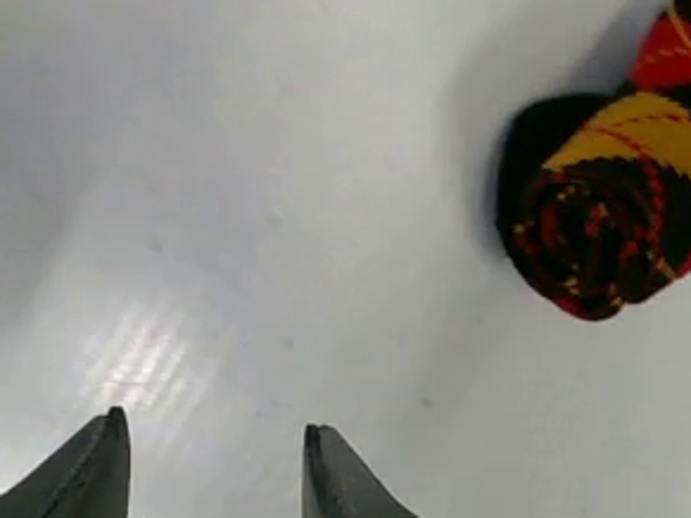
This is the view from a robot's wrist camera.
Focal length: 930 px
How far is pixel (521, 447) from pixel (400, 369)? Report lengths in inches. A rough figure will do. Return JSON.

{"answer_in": 2}

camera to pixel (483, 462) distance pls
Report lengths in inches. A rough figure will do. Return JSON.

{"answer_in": 12}

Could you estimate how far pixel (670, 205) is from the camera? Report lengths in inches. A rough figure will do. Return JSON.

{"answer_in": 9}

